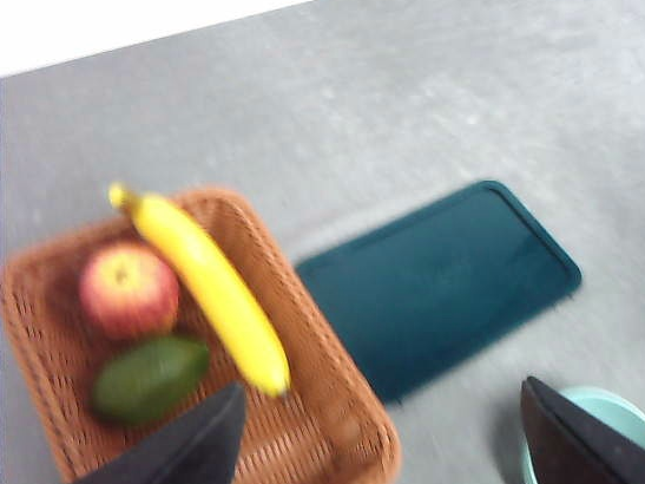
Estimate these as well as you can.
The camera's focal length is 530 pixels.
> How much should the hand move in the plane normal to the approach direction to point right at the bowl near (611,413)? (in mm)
right by 193 millimeters; down by 209 millimeters
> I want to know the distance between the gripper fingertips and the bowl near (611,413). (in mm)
402 millimeters
